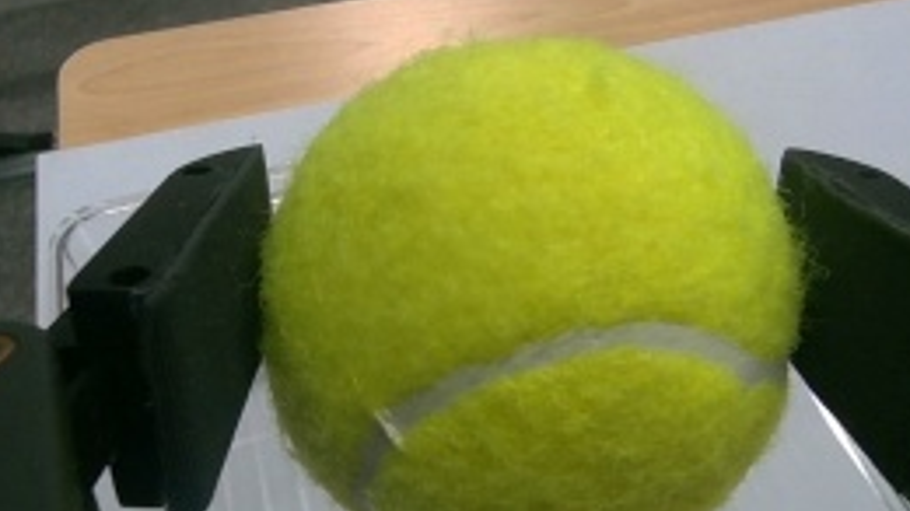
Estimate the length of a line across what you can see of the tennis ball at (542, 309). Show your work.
Real span ≈ 6.5 cm
Opposite edges: (267, 309), (796, 309)
Span in pixels = 796 − 267 = 529 px
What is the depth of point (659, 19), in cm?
40.8
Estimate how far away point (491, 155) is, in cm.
8.2
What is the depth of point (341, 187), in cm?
9.0
